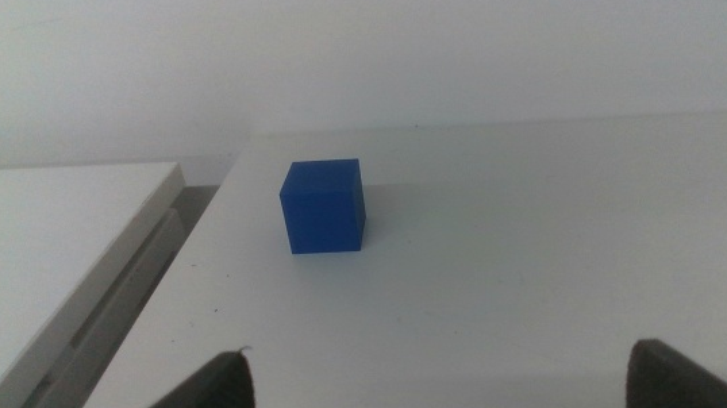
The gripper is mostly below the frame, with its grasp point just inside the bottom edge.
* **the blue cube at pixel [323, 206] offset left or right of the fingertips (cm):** 7 to the left
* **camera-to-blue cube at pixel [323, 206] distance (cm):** 41
